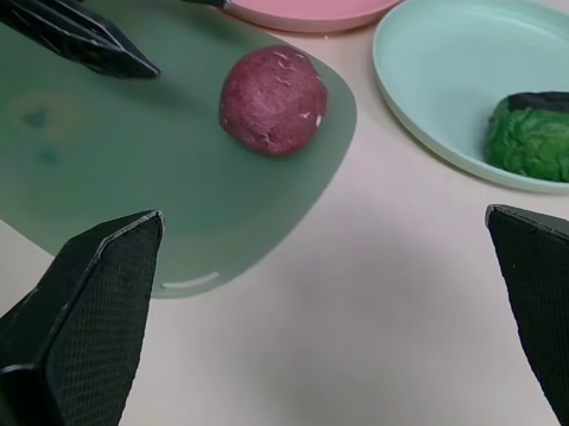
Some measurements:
### Which is further into the scene, the surface at 193,99 or the surface at 259,250?
the surface at 193,99

### Which is further into the scene, the surface at 504,236 or the surface at 380,303?
the surface at 380,303

### Which is further into the scene, the surface at 238,269 or the surface at 523,319?
the surface at 238,269

